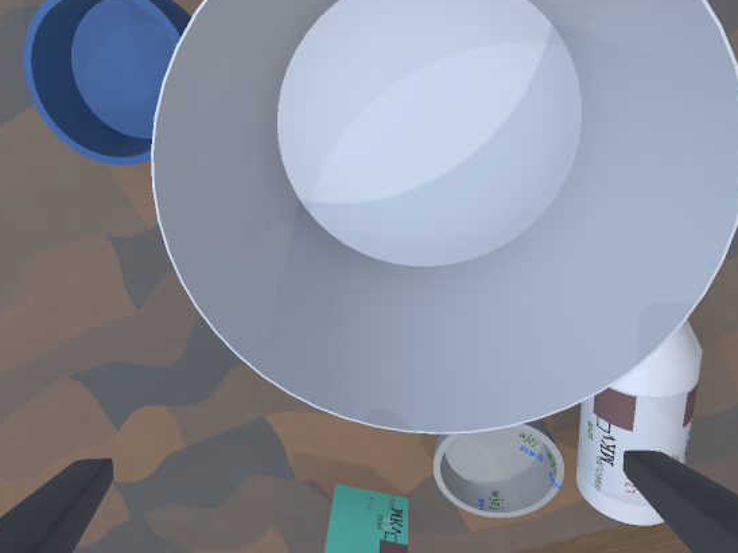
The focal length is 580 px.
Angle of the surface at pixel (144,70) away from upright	90°
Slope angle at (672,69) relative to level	80°
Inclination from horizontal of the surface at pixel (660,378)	1°
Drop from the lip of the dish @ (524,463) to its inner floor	19 millimeters
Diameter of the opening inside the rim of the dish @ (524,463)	74 millimeters
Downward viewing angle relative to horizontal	63°
